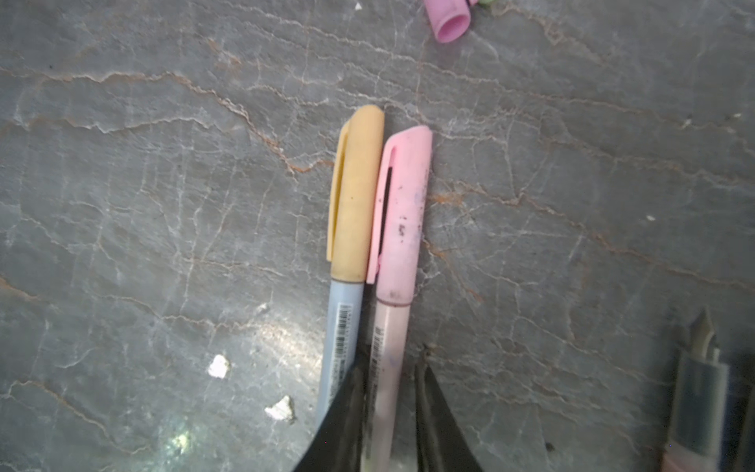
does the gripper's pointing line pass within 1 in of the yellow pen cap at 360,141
no
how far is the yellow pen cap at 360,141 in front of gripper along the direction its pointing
Around 3.4 cm forward.
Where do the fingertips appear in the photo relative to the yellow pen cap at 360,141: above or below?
The fingertips appear below the yellow pen cap at 360,141 in the photo.
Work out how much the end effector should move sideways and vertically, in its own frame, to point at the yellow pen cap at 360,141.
Move 0.9 cm left and 7.2 cm up.
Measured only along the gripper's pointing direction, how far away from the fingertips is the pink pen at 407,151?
2.9 cm more.
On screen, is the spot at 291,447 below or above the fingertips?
In the shot, the spot at 291,447 is below the fingertips.
